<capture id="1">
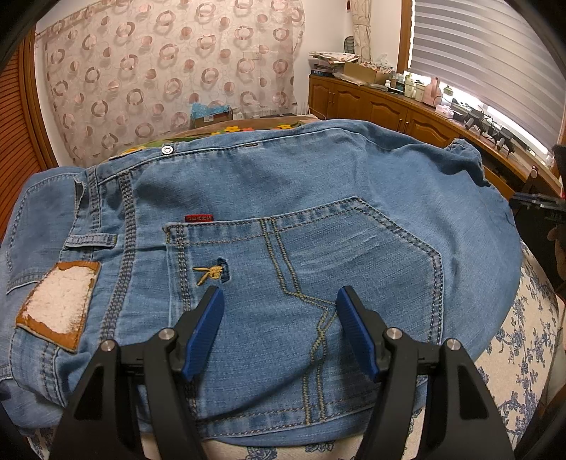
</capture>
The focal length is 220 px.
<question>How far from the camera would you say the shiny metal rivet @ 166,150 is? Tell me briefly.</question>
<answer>15.8cm, roughly.</answer>
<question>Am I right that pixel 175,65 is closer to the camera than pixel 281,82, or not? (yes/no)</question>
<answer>yes</answer>
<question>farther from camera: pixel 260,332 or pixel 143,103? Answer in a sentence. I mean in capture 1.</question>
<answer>Pixel 143,103 is the more distant one.</answer>
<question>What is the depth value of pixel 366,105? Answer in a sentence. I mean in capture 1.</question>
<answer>Pixel 366,105 sits about 132.3cm away.</answer>
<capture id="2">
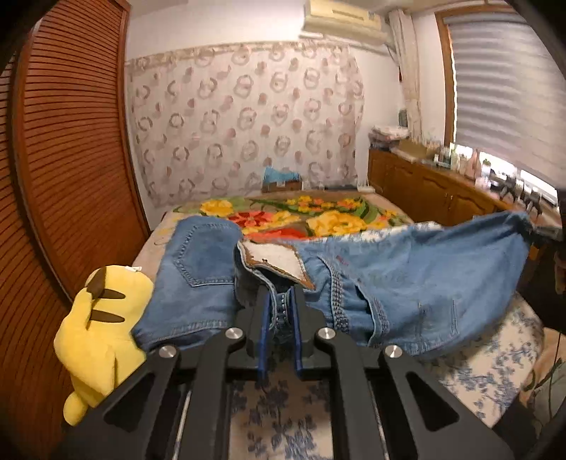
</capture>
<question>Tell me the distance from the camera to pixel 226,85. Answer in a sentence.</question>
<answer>Its depth is about 156.1cm.</answer>
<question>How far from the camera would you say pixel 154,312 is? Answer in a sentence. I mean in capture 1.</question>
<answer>I'd estimate 10.6cm.</answer>
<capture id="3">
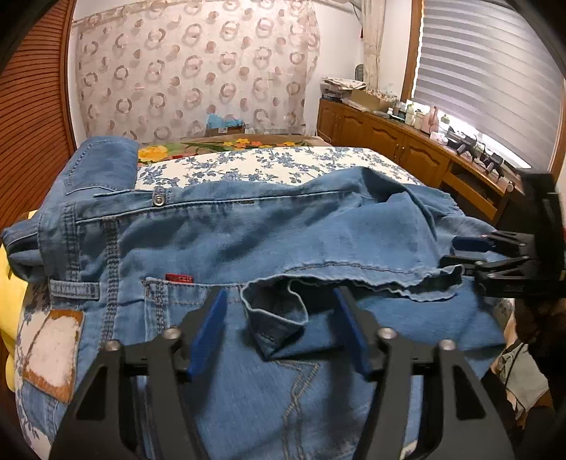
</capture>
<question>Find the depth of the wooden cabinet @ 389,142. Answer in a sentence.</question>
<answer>It's 135.2cm away.</answer>
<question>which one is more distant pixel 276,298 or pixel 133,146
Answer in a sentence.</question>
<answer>That's pixel 133,146.</answer>
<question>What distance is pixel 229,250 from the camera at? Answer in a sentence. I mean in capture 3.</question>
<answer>I'd say 16.0cm.</answer>
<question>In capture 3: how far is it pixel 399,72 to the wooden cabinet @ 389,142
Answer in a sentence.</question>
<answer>The distance is about 86.1cm.</answer>
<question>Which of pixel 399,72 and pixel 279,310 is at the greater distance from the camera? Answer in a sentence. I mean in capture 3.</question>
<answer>Pixel 399,72, it's more distant.</answer>
